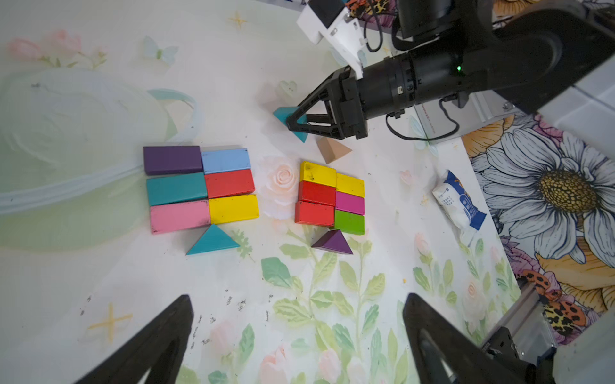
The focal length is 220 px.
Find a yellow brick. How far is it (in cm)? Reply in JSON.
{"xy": [235, 208], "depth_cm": 27.4}
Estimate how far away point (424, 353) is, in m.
0.084
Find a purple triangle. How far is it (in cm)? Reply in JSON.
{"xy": [332, 242], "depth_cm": 30.8}
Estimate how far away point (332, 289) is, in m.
0.321
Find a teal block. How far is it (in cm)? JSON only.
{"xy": [169, 189], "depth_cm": 24.6}
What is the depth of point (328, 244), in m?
0.306
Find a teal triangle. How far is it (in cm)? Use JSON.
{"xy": [214, 240], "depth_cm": 24.2}
